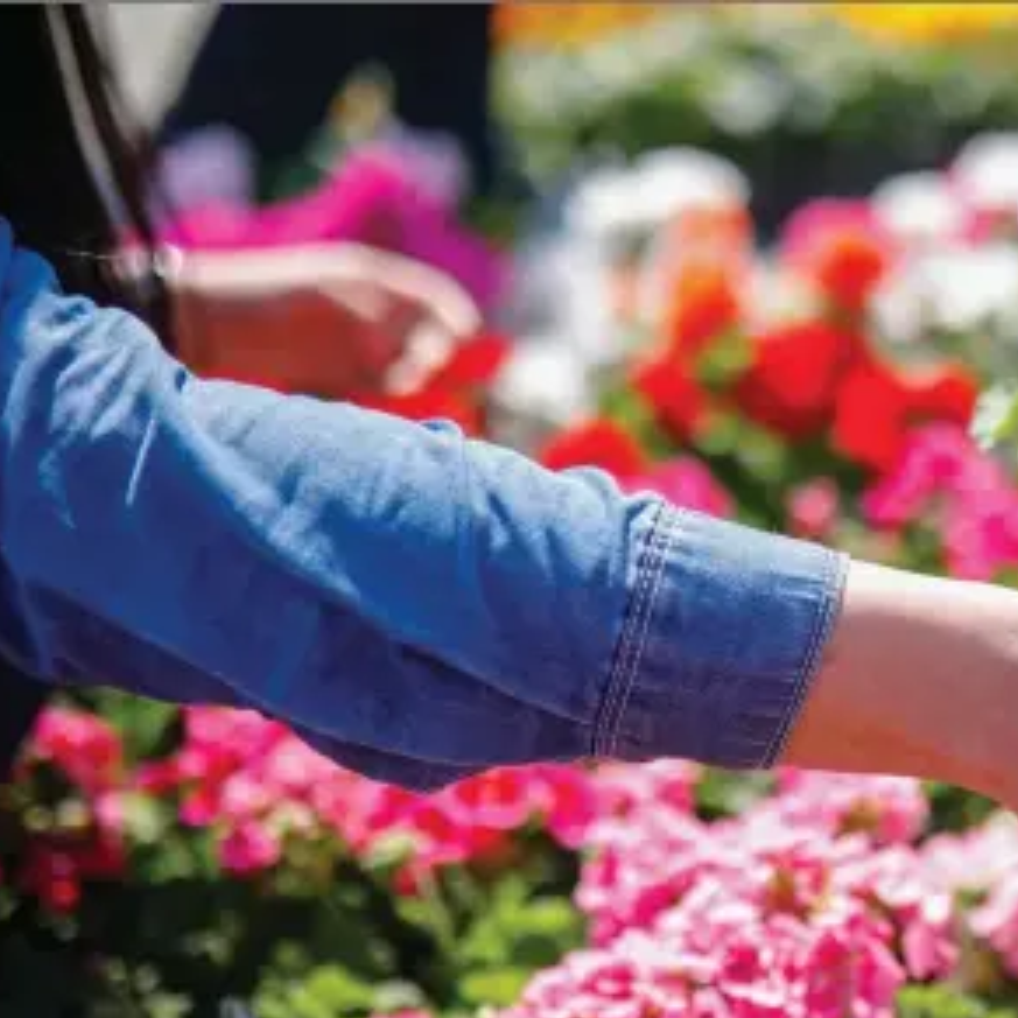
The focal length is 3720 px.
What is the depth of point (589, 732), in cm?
107.5
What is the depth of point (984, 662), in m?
1.074
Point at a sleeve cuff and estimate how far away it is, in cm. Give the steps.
Location: (718, 641)
Edges: (652, 757), (778, 536)
Size in pixels = sqrt((778 - 652)**2 + (757 - 536)**2) = 254 px
Real size ~ 7.3 cm
Distance = focal length * real size / size in pixels = 3720 * 7.3 / 254 = 106.9 cm
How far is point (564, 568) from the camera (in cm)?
105.0
